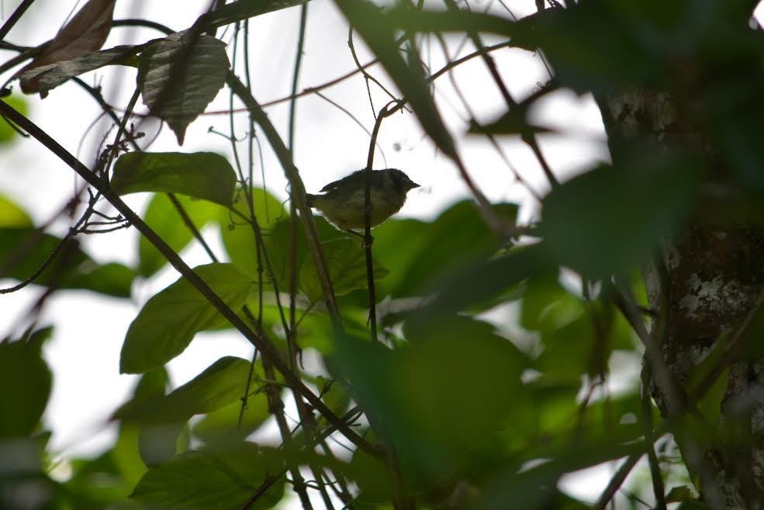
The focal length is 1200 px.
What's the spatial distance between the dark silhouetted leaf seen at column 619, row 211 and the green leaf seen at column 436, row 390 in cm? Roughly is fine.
15
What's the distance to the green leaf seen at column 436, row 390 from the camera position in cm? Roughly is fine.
70
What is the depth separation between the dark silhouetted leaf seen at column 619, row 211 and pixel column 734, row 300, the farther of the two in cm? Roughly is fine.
21
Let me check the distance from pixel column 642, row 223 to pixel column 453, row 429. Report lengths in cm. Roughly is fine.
16
